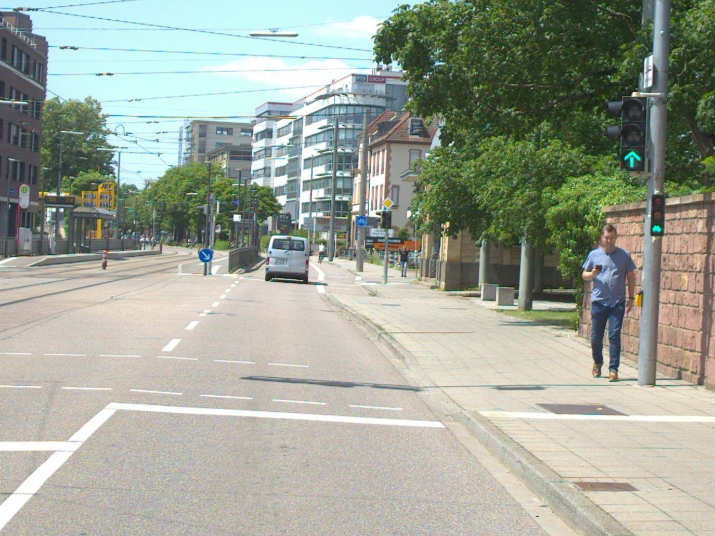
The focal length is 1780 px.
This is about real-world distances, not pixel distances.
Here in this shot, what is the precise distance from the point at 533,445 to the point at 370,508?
2.98 metres

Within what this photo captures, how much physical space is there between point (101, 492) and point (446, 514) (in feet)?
6.49

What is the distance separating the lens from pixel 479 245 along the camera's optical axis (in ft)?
209

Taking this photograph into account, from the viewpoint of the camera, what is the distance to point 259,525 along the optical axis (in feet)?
30.4

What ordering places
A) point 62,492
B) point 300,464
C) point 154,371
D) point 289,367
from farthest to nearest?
point 289,367 > point 154,371 > point 300,464 > point 62,492

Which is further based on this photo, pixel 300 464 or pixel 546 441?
pixel 546 441

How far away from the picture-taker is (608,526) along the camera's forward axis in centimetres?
906

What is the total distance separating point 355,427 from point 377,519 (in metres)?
4.77

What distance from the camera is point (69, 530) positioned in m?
8.82

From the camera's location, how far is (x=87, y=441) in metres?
12.3

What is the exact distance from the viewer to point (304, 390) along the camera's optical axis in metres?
17.7

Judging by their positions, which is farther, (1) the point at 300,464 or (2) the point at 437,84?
(2) the point at 437,84

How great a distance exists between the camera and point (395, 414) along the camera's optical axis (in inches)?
621

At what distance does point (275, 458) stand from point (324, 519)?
8.15ft

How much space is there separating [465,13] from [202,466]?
20265mm

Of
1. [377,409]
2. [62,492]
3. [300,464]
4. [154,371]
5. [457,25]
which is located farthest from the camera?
[457,25]

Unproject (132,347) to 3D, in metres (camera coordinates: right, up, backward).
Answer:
(-2.81, -0.99, -22.23)

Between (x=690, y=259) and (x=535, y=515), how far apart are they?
38.8ft

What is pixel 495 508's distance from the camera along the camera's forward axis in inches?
401

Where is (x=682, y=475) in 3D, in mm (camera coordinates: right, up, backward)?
(1990, -1265, -10958)

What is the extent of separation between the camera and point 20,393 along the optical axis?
15838mm

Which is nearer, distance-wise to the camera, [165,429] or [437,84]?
[165,429]

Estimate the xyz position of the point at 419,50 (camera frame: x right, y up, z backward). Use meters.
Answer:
(1.14, 3.95, -32.63)
